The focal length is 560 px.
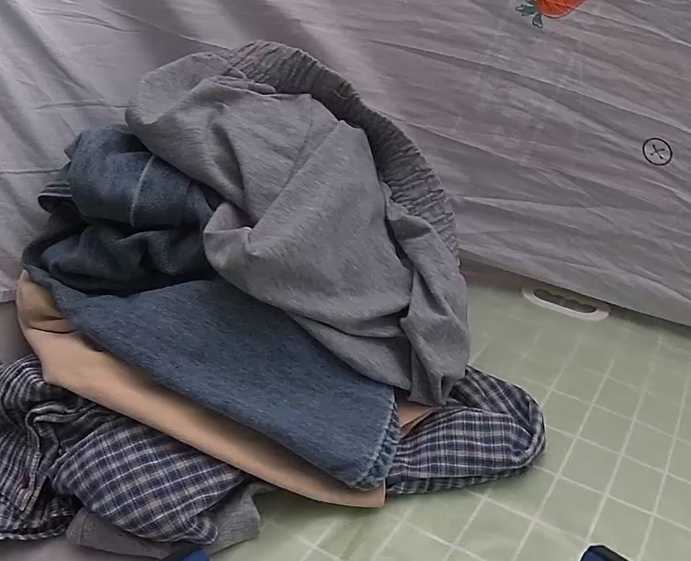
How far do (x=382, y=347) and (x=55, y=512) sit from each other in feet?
0.865

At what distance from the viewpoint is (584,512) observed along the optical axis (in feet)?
1.069

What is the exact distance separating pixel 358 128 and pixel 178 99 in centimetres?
14.4

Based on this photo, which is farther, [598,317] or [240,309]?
[598,317]

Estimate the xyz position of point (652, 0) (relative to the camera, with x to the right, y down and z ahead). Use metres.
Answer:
(0.276, -0.290, 0.425)

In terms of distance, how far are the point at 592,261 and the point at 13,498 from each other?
22.51 inches

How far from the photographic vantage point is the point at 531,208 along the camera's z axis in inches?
21.77

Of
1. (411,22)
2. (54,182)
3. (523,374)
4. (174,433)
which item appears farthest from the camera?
(411,22)

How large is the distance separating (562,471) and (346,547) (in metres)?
0.168

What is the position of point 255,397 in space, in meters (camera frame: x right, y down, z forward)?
(-0.057, 0.072, 0.341)

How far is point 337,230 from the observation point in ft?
1.231

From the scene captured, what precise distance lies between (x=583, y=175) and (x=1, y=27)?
1.835 ft

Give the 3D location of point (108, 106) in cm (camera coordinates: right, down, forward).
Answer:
(-22.3, -17.5, 47.7)

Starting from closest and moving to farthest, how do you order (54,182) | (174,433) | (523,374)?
(174,433)
(54,182)
(523,374)

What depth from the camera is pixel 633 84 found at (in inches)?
18.26

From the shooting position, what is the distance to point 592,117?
49.5 cm

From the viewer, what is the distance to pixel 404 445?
37.4 centimetres

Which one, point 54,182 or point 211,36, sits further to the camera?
point 211,36

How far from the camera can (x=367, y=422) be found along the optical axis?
0.355 meters

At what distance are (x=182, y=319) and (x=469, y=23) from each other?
0.400 meters

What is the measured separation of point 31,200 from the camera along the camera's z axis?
426mm

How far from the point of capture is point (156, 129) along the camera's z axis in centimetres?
36.8
